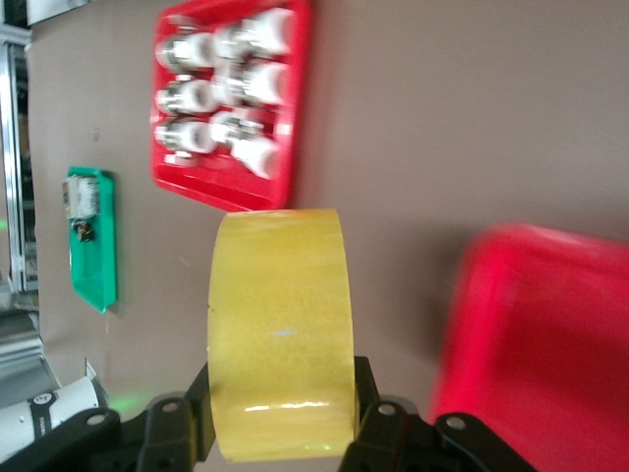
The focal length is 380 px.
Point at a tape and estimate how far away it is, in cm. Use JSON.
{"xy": [280, 343], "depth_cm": 12.2}
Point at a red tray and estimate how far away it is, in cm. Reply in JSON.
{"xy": [536, 354], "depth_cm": 27.2}
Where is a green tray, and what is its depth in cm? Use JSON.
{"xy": [92, 258], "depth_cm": 95.6}
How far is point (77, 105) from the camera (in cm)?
97.4
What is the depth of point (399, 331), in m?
0.354
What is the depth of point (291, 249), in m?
0.136
